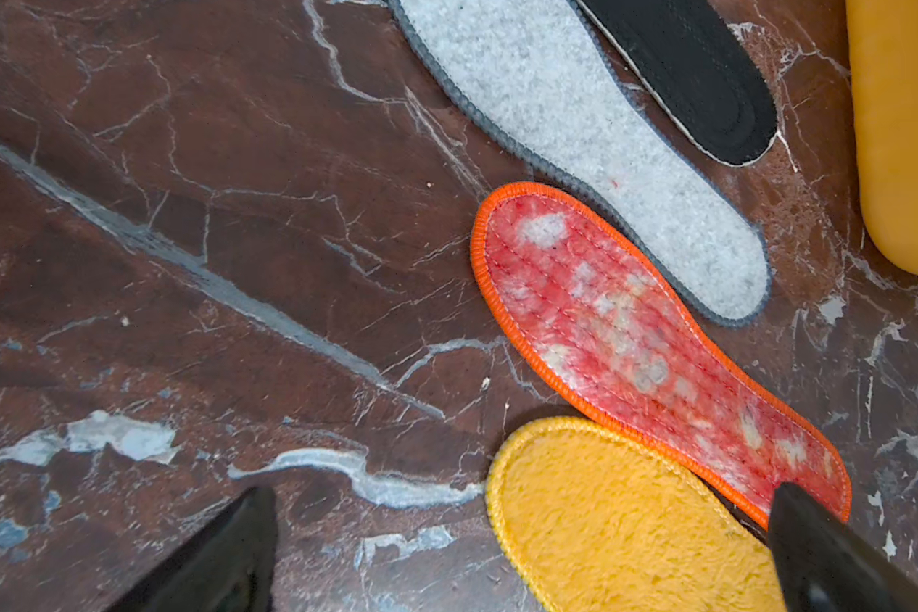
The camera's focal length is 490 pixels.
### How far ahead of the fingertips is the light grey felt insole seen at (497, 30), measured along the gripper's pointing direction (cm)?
around 18.4 cm

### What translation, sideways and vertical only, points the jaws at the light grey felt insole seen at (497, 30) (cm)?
left by 1.3 cm, then up by 6.5 cm

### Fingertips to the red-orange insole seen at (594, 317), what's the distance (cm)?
around 13.4 cm

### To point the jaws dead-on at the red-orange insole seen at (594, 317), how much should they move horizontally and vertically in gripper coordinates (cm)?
right by 3.2 cm, then down by 4.5 cm

